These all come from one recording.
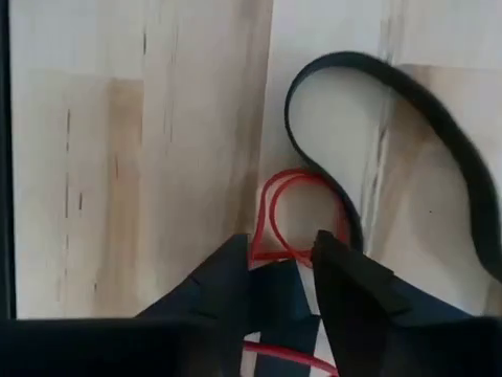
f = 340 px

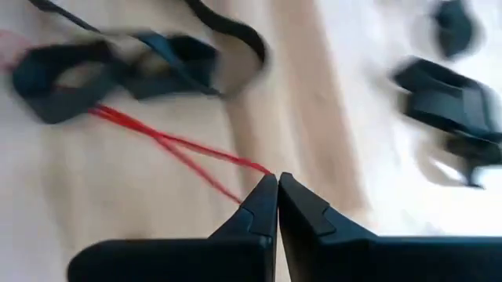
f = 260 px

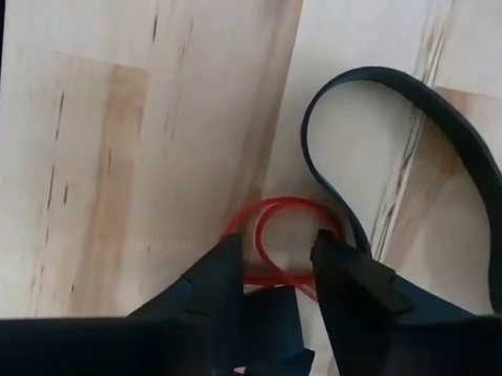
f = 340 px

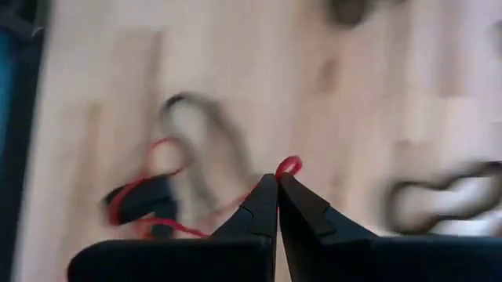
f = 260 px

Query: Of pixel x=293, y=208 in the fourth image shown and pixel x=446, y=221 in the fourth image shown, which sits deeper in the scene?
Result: pixel x=446, y=221 in the fourth image shown
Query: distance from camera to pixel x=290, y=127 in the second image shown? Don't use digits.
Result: one hundred seventy-three millimetres
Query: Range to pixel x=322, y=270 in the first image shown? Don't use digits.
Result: ninety-one millimetres
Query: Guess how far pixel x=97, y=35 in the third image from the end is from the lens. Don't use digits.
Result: one hundred forty-six millimetres
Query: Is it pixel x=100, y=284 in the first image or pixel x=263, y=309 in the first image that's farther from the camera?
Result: pixel x=100, y=284 in the first image
